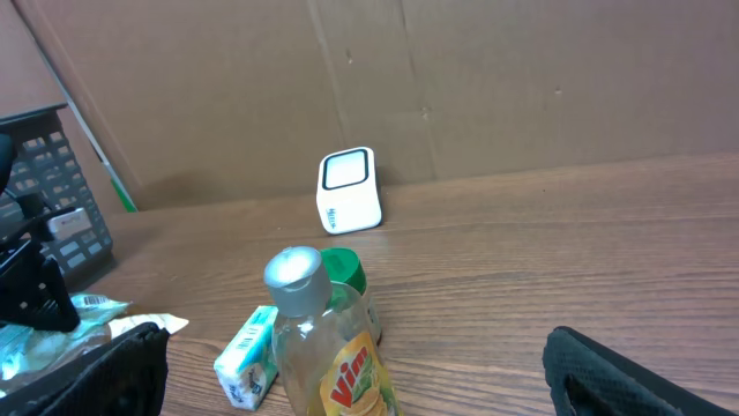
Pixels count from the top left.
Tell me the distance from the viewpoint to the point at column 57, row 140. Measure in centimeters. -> The point at column 57, row 140 sits about 57.2 cm away.
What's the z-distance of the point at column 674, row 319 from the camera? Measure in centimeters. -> Looks like 28.5 cm.
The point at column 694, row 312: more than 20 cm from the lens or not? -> yep
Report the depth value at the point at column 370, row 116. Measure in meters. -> 0.625 m.
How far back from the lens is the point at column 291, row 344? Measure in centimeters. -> Looks like 19.1 cm.
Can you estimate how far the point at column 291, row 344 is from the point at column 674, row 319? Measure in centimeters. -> Roughly 29.2 cm in a straight line.
